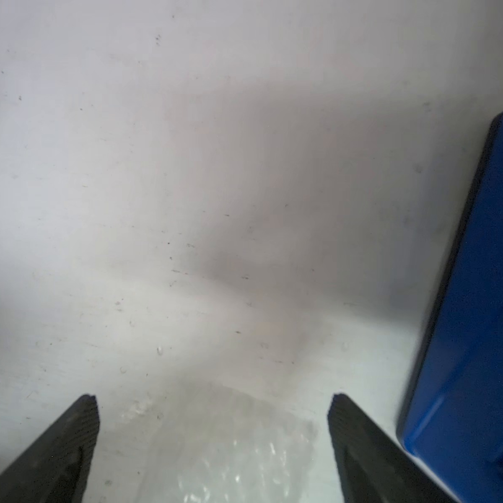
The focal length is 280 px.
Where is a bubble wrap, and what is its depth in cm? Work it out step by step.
Location: (231, 451)
Edges: (152, 443), (312, 443)
Apparent size = 312 - 152 = 160 px
Actual size ≈ 8.6 cm
Distance = focal length · actual size / apparent size = 280 · 8.6 / 160 = 15.1 cm
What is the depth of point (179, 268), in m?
0.15
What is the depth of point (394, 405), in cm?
14.0
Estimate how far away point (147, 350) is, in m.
0.16
